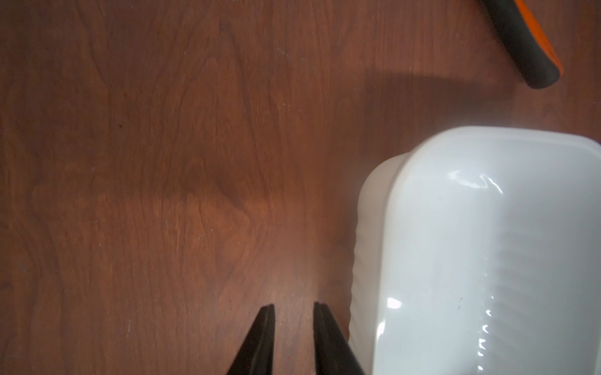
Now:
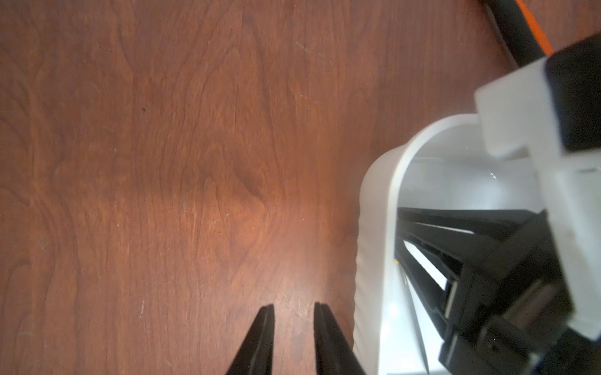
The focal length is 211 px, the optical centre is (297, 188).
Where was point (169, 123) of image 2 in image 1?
[147, 138]
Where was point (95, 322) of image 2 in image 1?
[82, 343]
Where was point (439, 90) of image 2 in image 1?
[431, 92]
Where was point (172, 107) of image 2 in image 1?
[150, 122]
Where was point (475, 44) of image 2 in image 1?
[468, 41]
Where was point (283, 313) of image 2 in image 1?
hidden
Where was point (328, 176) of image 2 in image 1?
[315, 187]
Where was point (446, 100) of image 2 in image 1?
[438, 102]
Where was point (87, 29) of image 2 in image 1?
[56, 44]
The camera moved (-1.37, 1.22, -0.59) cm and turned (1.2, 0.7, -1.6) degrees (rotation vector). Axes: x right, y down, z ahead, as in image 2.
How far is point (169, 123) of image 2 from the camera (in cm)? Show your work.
Match in image 1: (147, 138)
Lens distortion: small
With the camera's turn undone = (147, 138) rotated by (-1.2, -0.7, 1.6) degrees = (145, 138)
Parallax in x = 145 − 169 = -24 px
Pixels from centre = 145 − 297 = -152 px
Depth = (focal length × move right − pixels from centre × move ahead) ÷ parallax = (211 × (-1.37) − (-152) × (-0.59)) ÷ (-24) = (-289.07 − 89.68) ÷ (-24) = -378.75 ÷ (-24) = 15.8 cm
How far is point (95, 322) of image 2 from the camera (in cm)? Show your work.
Match in image 1: (82, 343)
Lens distortion: small, but non-square pixels can throw off triangulation
Estimated depth ≈ 16.0 cm
